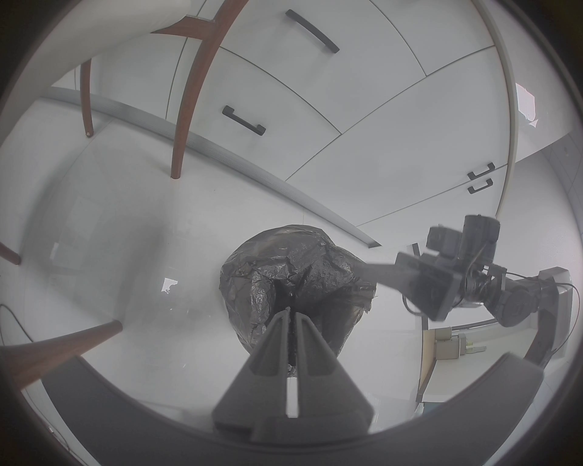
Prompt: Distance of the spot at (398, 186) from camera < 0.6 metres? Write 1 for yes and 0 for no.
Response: 1

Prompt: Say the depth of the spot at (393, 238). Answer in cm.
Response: 74.5 centimetres

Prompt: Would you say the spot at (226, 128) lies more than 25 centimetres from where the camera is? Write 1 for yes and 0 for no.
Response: 1

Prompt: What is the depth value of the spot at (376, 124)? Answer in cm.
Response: 27.0 centimetres

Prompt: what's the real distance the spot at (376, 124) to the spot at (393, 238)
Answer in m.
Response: 0.652 metres

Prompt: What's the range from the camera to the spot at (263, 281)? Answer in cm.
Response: 18.0 centimetres

